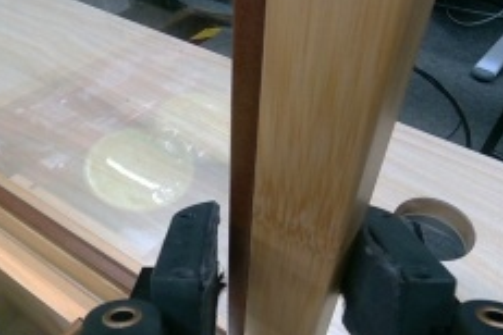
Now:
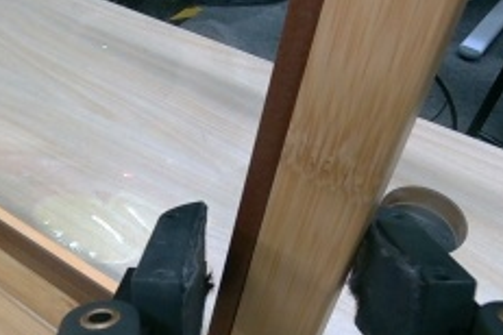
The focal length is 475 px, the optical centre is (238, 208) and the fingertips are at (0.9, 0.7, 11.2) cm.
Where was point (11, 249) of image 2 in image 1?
[62, 244]
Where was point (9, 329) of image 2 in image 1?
[73, 307]
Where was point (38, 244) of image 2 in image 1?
[84, 240]
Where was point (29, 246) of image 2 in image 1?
[77, 242]
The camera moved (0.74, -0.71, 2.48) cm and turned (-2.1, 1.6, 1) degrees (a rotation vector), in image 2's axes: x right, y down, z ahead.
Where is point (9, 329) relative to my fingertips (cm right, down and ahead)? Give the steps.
Match in image 1: (73, 307)
Lens distortion: small
Corrected for the turn = (73, 307) rotated by (2.1, -1.6, -1) degrees = (61, 293)
Shift in x = 61 − 9 = 52 px
Pixels from centre = 61 − 238 = -177 px
Depth = (focal length × move right − pixels from centre × move ahead) ÷ shift = (475 × 0.74 − (-177) × 2.48) ÷ 52 = (351.5 − (-438.96)) ÷ 52 = 790.46 ÷ 52 = 15.2 cm
Right of the camera = (x − centre x) × depth ÷ focal length = (9 − 238) × 15.2 ÷ 475 = -7.3 cm
Down from the camera = (y − centre y) × depth ÷ focal length = (329 − 208) × 15.2 ÷ 475 = 3.9 cm
Offset = (right, down, depth) − fingertips = (-7.3, 3.9, 15.2) − (0.9, 0.7, 11.2) = (-8.2, 3.2, 4.0) cm
Would the fingertips close on that exact spot? no
